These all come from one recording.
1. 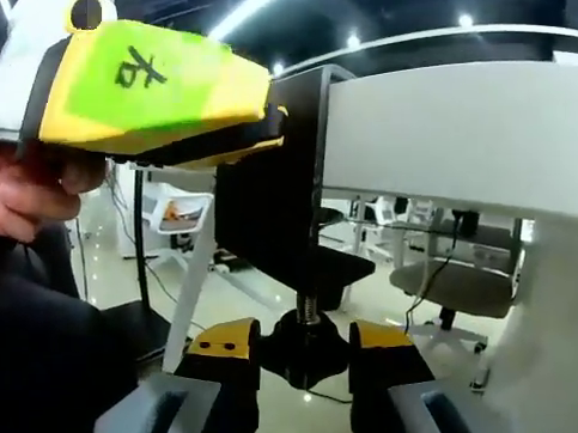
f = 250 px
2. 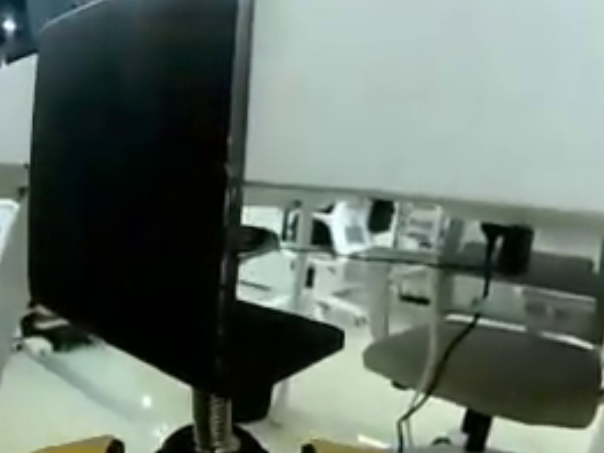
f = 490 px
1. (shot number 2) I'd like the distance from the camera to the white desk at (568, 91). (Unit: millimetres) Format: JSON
{"result_mm": 39}
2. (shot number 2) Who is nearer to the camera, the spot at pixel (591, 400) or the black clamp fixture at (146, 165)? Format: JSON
{"result": "black clamp fixture at (146, 165)"}
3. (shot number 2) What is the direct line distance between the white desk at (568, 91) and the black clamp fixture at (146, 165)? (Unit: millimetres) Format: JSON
{"result_mm": 48}
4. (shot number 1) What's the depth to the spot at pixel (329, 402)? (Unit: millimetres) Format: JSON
{"result_mm": 713}
